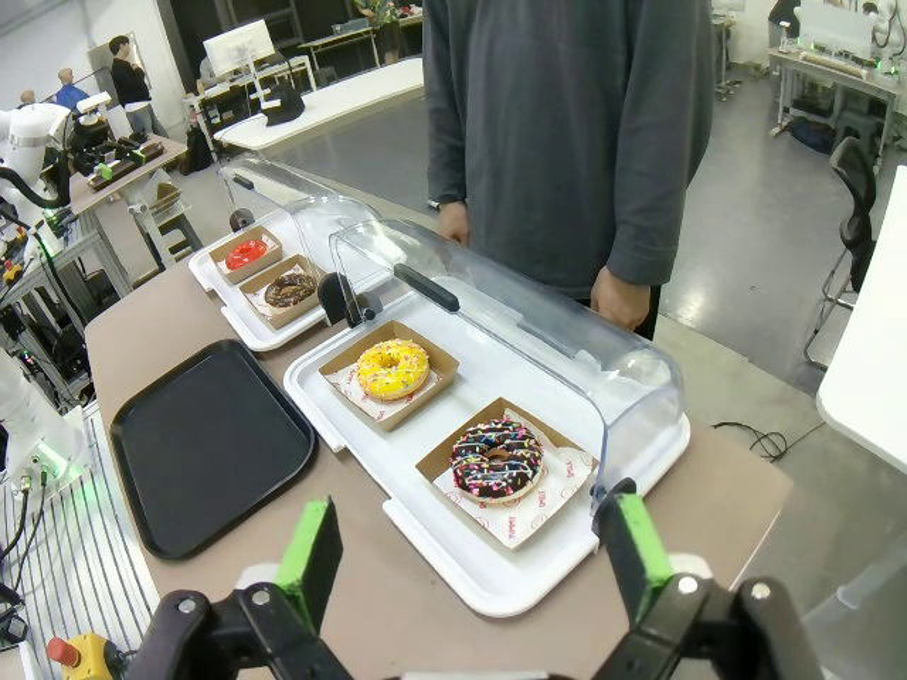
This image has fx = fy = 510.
The yellow donut measures 0.09m across.
In camera coordinates, the black tray has a depth of 0.63m.
The yellow donut has a depth from the camera of 0.64m.
